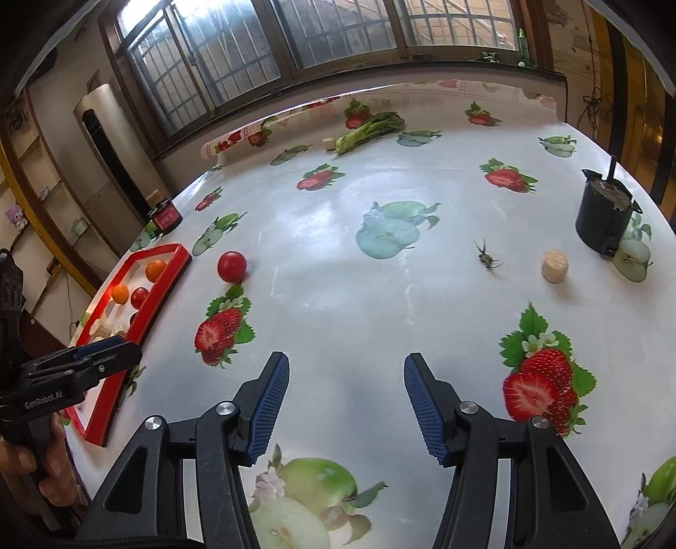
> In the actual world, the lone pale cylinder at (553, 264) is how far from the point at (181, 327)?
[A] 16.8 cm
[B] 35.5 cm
B
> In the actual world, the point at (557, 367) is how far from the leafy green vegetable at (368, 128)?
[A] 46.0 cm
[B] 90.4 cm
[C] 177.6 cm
A
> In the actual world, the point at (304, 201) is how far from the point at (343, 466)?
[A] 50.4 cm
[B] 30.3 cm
B
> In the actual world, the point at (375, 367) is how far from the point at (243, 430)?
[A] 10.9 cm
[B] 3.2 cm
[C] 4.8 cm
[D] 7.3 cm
A
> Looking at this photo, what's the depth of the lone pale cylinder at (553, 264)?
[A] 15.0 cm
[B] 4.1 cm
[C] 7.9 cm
A
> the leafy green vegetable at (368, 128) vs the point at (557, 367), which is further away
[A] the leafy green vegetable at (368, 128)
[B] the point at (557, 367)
A
